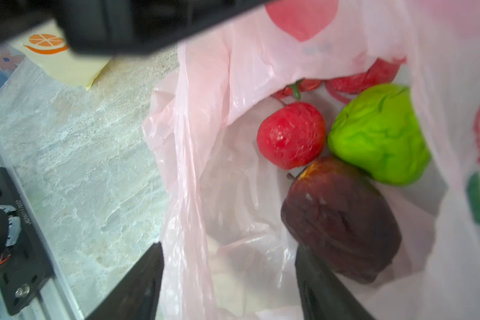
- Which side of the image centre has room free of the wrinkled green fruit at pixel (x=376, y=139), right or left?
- Left.
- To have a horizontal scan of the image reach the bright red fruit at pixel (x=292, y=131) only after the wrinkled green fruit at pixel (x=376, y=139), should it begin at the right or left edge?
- Right.
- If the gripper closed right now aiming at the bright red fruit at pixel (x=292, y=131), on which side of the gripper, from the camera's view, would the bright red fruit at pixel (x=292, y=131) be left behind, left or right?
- Right.
